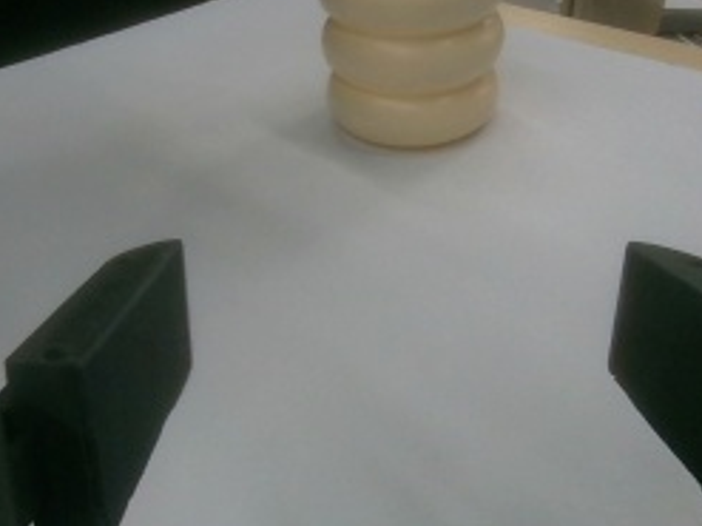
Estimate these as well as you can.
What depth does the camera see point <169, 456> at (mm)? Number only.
209
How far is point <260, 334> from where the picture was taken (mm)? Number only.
248
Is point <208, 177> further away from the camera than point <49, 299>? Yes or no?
Yes.
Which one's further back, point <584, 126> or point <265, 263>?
point <584, 126>
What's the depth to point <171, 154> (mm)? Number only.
359
